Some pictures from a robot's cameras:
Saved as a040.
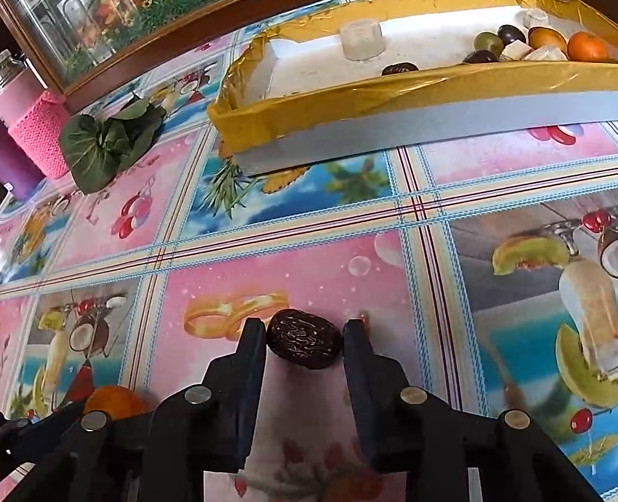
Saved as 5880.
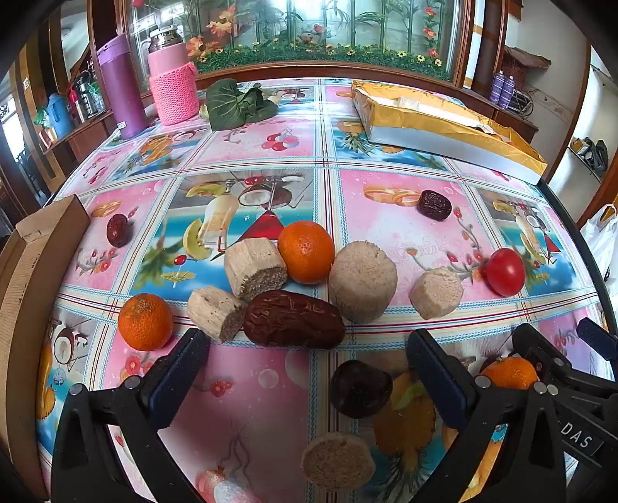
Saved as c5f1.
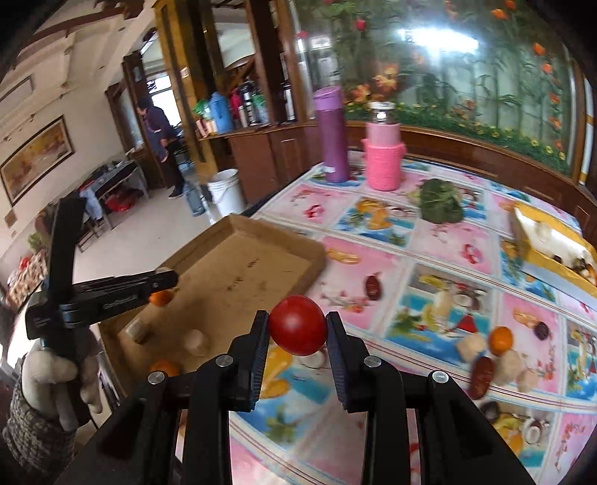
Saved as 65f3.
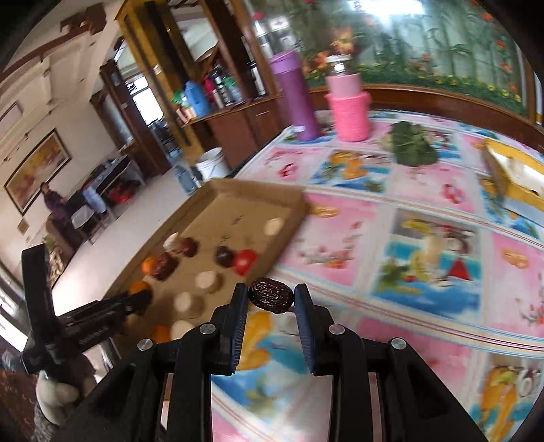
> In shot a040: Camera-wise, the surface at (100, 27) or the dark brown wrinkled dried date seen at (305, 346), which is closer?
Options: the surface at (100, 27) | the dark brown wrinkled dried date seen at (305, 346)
the dark brown wrinkled dried date seen at (305, 346)
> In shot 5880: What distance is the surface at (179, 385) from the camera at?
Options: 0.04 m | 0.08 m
0.08 m
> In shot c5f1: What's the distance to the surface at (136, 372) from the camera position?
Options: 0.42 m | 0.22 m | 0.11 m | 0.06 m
0.22 m
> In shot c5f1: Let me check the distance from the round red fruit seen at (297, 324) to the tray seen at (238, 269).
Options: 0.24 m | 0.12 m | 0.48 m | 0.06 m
0.24 m
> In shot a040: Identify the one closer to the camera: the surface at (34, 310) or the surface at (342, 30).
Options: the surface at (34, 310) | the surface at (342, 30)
the surface at (34, 310)
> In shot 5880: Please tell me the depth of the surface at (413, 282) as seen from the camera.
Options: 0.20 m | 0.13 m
0.13 m
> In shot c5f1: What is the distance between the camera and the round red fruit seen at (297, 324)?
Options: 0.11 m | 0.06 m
0.11 m
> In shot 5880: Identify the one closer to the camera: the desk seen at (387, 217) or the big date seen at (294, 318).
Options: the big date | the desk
the big date
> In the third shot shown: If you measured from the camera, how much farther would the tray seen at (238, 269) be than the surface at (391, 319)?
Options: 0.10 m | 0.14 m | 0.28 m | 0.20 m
0.10 m
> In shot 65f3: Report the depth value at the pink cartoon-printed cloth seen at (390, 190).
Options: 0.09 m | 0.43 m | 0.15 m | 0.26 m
0.26 m
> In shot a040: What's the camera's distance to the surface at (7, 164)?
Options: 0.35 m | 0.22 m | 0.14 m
0.35 m
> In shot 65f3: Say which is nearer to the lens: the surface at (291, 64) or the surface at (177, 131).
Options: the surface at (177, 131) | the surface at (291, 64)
the surface at (291, 64)
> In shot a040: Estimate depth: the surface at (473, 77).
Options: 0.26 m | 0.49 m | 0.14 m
0.14 m
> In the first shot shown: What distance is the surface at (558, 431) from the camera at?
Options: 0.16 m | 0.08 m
0.08 m
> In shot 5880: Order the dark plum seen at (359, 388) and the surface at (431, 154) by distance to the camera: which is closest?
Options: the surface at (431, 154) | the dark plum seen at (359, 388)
the dark plum seen at (359, 388)
